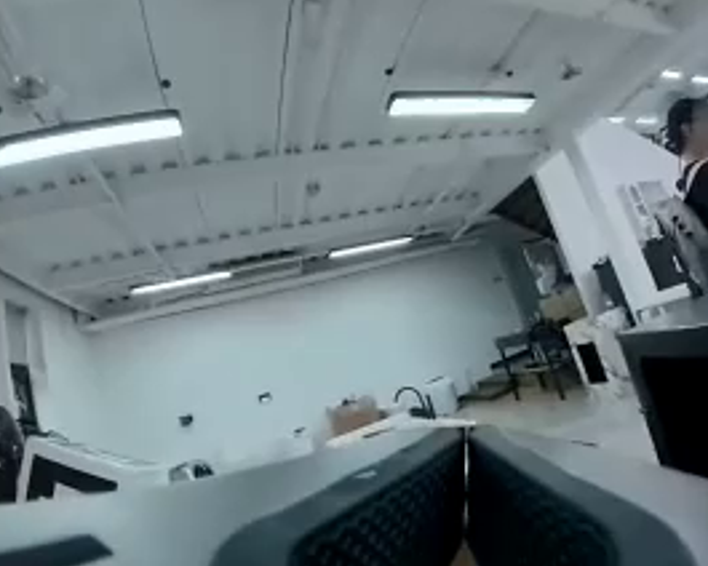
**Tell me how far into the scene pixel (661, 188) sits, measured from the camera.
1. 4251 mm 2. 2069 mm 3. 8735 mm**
1

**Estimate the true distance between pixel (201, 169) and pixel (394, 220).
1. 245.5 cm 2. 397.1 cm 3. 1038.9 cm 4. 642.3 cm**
1

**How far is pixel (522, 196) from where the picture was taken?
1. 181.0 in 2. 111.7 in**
1

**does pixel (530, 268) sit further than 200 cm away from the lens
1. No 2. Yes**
2

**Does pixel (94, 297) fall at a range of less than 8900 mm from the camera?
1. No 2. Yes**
2

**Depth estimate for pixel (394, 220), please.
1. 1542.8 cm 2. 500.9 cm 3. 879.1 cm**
2

